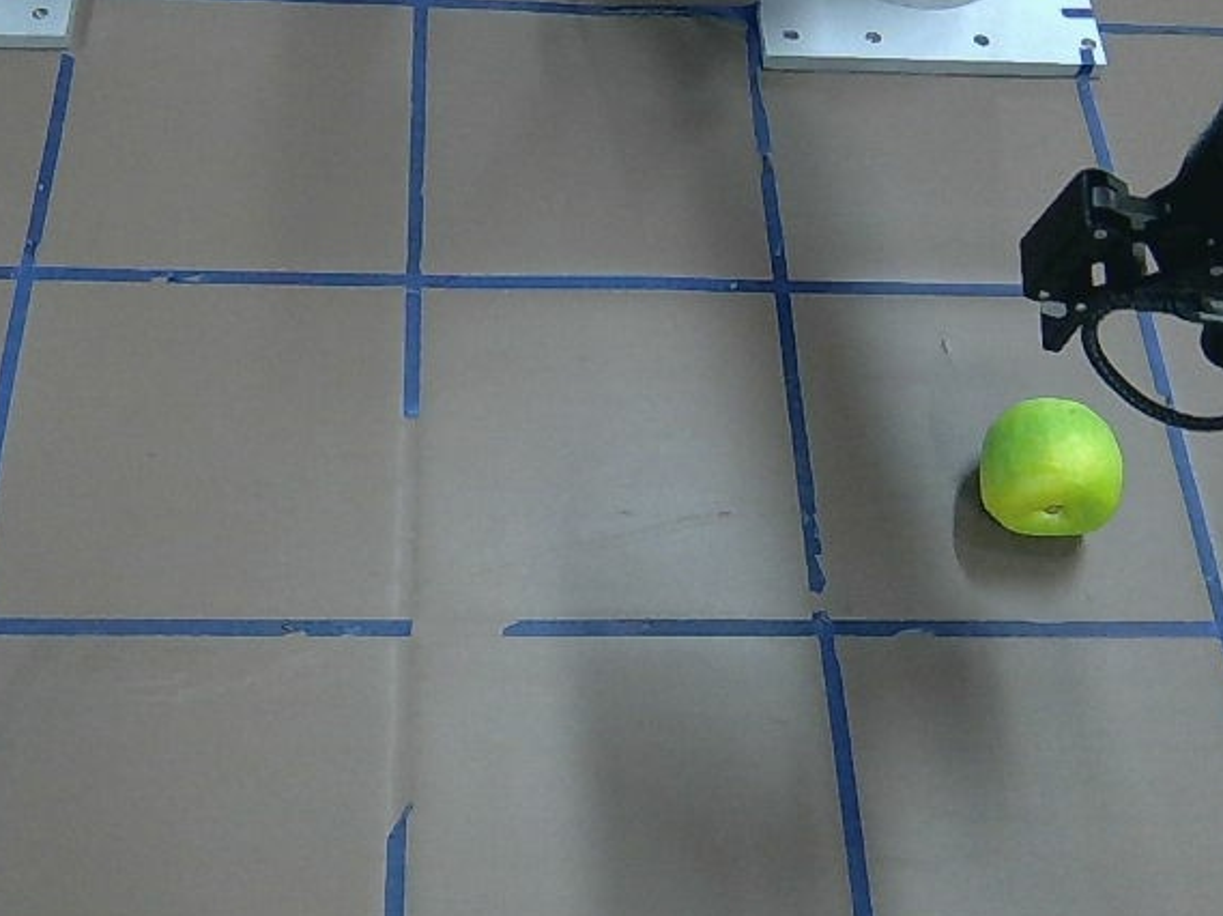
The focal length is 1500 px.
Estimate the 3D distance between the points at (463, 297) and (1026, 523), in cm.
37.1
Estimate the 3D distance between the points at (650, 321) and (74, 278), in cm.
36.9
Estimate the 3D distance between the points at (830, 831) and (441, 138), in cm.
51.9
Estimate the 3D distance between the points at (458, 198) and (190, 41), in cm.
23.3
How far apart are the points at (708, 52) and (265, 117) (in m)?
0.32
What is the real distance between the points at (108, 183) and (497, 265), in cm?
26.5
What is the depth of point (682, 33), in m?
1.09
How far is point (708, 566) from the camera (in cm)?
87.9
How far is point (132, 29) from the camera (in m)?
1.06
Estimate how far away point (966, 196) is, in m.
1.03
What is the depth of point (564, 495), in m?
0.90
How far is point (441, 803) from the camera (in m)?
0.80
